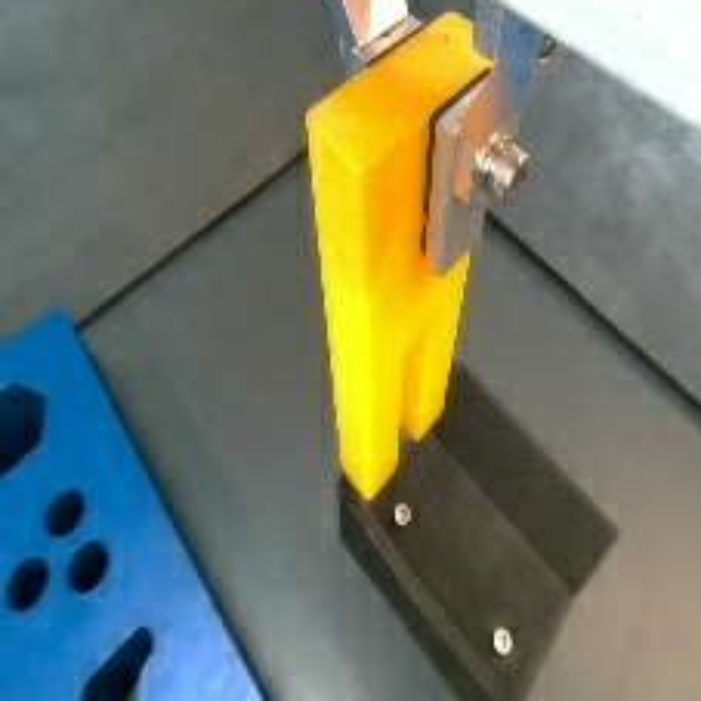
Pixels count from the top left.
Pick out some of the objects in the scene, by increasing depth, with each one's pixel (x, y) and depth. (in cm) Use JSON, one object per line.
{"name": "blue board with holes", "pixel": [103, 600], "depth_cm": 22.6}
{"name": "black plastic holder", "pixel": [477, 541], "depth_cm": 29.2}

